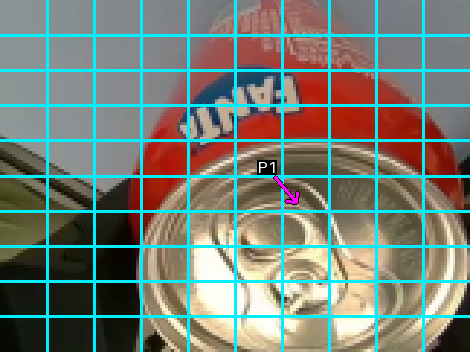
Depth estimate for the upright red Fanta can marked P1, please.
6.5 centimetres

